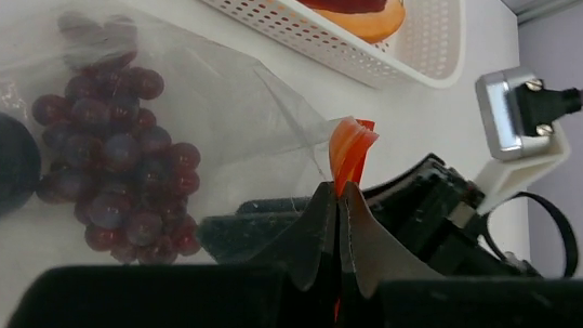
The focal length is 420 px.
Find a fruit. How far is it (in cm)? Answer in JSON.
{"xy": [4, 166], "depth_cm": 24.3}
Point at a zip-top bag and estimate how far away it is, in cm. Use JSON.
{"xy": [221, 95], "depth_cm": 36.5}
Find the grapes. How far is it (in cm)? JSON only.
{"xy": [119, 155], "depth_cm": 27.8}
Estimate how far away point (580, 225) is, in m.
0.667
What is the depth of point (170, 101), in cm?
33.2
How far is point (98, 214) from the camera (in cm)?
26.3
